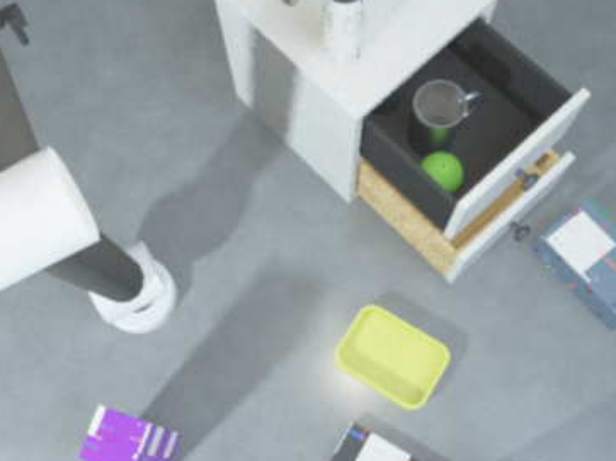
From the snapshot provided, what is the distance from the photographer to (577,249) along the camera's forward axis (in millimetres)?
1134

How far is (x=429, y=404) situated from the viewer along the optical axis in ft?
3.698

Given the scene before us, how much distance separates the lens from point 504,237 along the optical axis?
1207mm

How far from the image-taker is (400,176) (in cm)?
102.6

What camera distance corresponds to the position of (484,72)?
1108 mm

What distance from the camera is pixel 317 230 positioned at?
1.217 metres

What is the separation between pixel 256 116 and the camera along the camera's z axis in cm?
128.4

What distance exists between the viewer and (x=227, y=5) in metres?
1.029

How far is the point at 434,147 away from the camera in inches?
41.36
